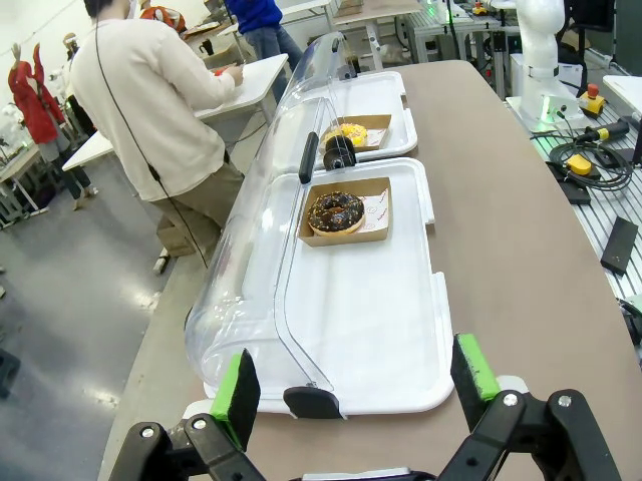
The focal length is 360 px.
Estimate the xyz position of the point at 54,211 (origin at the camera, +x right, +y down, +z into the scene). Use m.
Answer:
(-2.928, -0.373, 3.264)

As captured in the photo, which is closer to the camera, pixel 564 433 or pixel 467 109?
pixel 564 433

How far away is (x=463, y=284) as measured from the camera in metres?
0.461

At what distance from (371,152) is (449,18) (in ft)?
6.107

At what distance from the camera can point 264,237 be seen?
0.336 m

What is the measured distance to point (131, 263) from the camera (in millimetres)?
2211

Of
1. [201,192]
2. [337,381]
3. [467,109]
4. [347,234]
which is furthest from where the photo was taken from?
[201,192]

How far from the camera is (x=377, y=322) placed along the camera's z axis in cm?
45.3

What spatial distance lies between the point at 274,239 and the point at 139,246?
232.6cm

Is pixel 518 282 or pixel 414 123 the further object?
pixel 414 123

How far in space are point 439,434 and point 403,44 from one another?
390.1 cm

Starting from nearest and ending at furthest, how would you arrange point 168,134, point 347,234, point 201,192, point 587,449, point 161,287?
point 587,449 → point 347,234 → point 168,134 → point 201,192 → point 161,287

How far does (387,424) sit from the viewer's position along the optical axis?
36.3cm

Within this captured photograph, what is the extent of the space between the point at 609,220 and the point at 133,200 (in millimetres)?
3135

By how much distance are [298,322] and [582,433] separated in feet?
1.406

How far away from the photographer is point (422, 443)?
0.337 m

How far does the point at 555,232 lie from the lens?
0.473 m

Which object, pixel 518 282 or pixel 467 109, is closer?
pixel 518 282

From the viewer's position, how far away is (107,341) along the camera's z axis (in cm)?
177.8

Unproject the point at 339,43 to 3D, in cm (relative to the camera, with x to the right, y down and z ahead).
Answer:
(4.5, -45.8, 73.8)

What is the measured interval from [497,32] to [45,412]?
375.9cm

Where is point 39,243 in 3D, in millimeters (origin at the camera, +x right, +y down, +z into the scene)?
(-2812, -27, 2892)

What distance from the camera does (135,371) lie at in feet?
5.199
